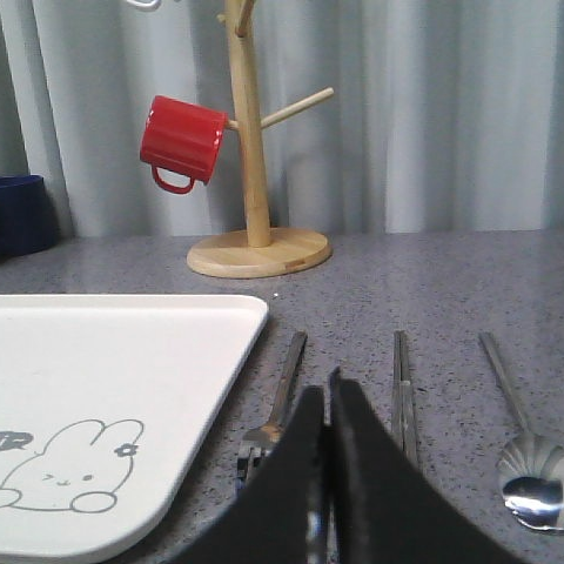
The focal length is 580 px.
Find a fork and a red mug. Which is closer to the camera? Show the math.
Fork: pixel (257, 441), depth ≈ 26.6 cm
Red mug: pixel (181, 138), depth ≈ 52.0 cm
Compare the depths: 26.6 < 52.0
Answer: fork
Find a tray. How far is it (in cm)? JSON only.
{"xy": [85, 398], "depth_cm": 34.7}
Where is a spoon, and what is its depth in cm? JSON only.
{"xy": [544, 488], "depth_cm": 24.7}
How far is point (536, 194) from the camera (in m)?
0.646
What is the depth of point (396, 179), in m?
0.655
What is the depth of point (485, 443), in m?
0.290
